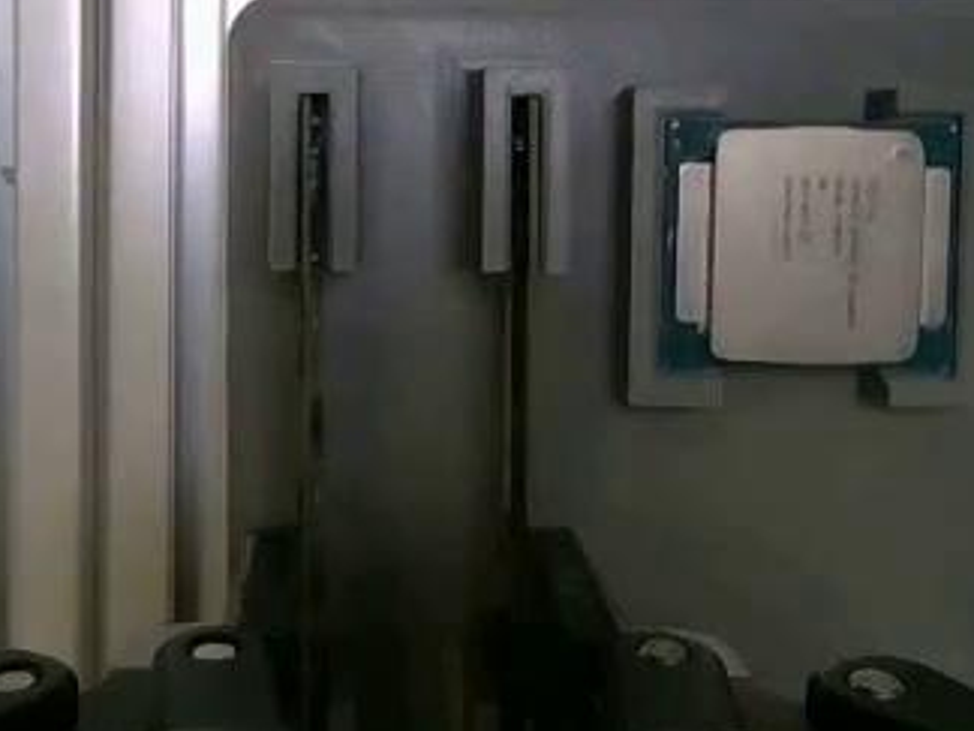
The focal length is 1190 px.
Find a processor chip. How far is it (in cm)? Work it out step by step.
Location: (816, 233)
Opposite edges: (812, 365), (822, 128)
Size in the image = √((822 - 812)² + (365 - 128)²) = 237 px
True size ≈ 4.2 cm
Depth = focal length · true size / size in the image = 1190 · 4.2 / 237 = 21.1 cm
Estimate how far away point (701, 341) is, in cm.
21.2
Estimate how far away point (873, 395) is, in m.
0.223
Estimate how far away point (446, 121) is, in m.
0.221
